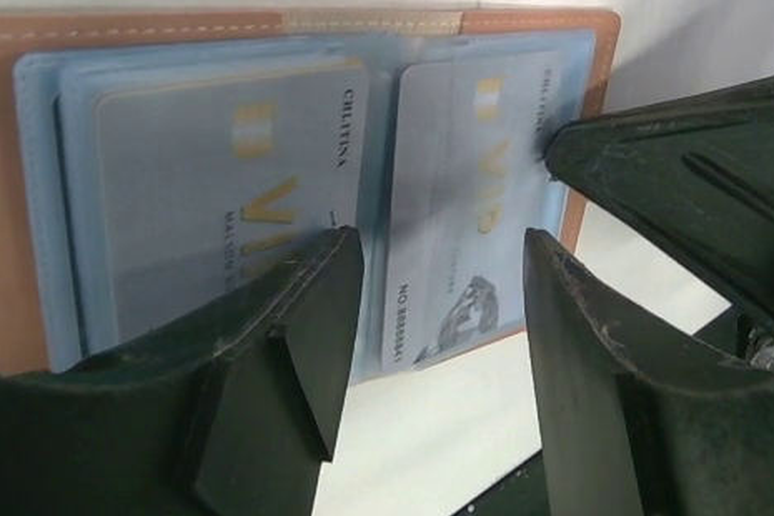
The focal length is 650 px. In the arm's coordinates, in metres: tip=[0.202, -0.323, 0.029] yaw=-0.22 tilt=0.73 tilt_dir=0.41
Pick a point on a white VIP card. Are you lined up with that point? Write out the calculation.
White VIP card: pixel (471, 182)
Going straight down, the gripper lands at: (404, 207)
Offset right in the image ≈ 0.020 m
Offset up in the image ≈ 0.000 m
Image right, in the arm's axes = (cos(yaw), sin(yaw)) = (cos(-0.22), sin(-0.22)) = (0.976, -0.218)
Image up, in the arm's axes = (-sin(yaw), cos(yaw)) = (0.218, 0.976)
Move = offset right × image right + offset up × image up = 0.020 × (0.976, -0.218) + 0.000 × (0.218, 0.976) = (0.020, -0.004) m
New position = tip + move = (0.202, -0.323) + (0.020, -0.004) = (0.222, -0.327) m
Length of the move = √(0.020² + (-0.004)²) = 0.02040 m
Lined up (within 0.02 m)? 0.02040 ≥ 0.02, so no
